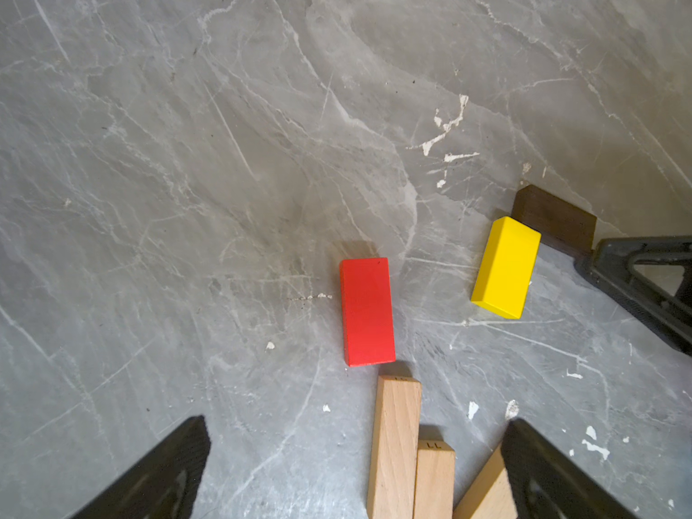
Prompt: Identify the one nearer the gripper fingertips: the yellow block at <499, 295> or the red block at <367, 302>.
Response: the red block

Prompt: Fingertips to the dark brown block at <563, 223>, what's the distance (m)?
Response: 0.213 m

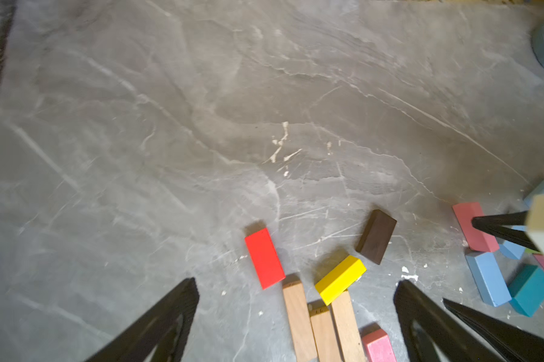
Prompt: Identify the one nearer the gripper fingertips: the pink block at <481, 242> or the yellow block at <334, 284>.
Response: the yellow block

Prompt: Fingertips to the red block at <259, 243>, what's the distance (m)?
Response: 0.158 m

